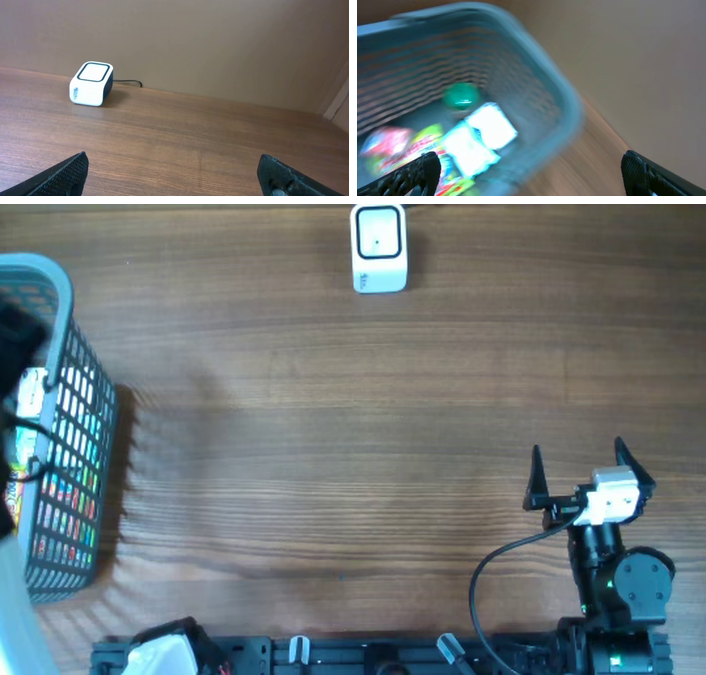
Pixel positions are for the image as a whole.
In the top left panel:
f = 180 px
how much further forward from the fingertips to the scanner @ (91, 83)
Answer in centimetres.

36.2 centimeters

Estimate the left/right move needed to align the gripper with the scanner @ (91, 83). Answer in centimetres.

left 21.5 centimeters

